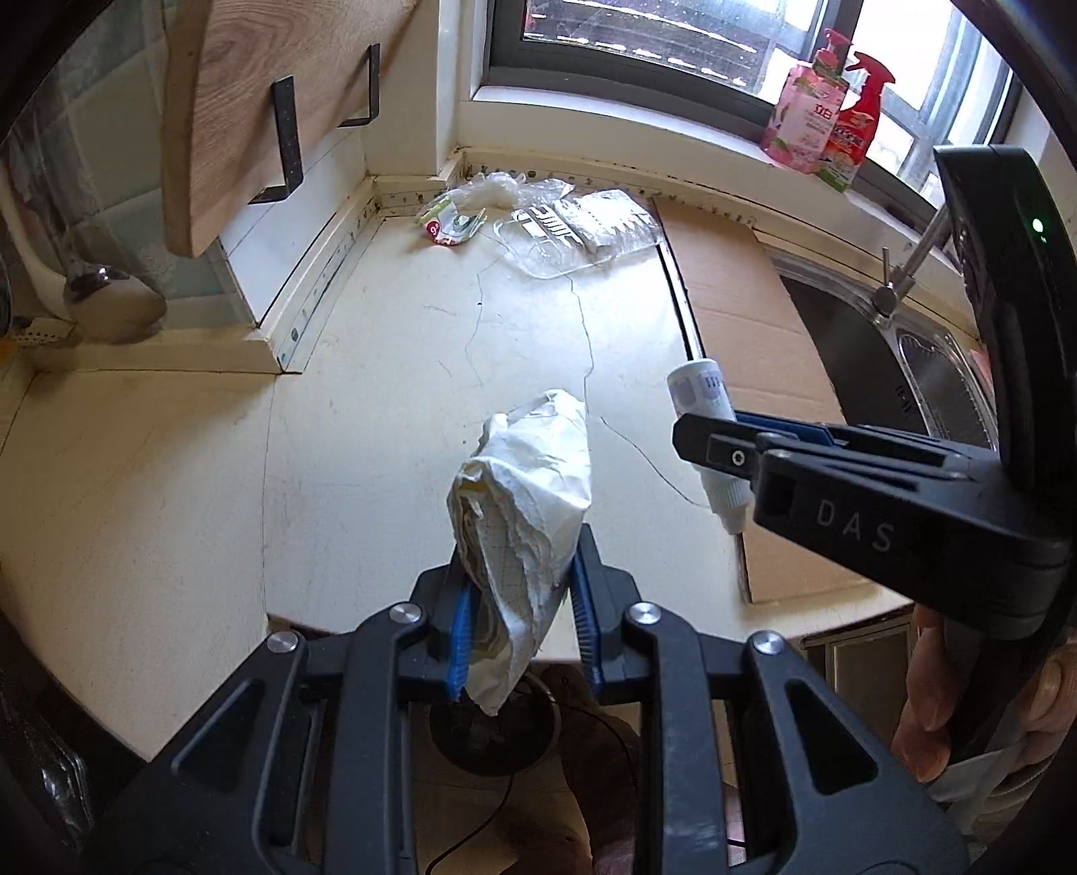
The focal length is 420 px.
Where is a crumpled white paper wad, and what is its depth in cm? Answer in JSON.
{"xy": [522, 499], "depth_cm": 9.6}
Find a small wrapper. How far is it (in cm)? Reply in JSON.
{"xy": [448, 226], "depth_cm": 42.0}
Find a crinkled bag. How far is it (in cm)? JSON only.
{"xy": [495, 189], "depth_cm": 42.8}
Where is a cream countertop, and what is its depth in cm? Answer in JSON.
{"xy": [377, 377], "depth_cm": 31.5}
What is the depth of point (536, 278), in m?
0.399
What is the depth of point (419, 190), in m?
0.433
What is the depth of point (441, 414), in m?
0.304
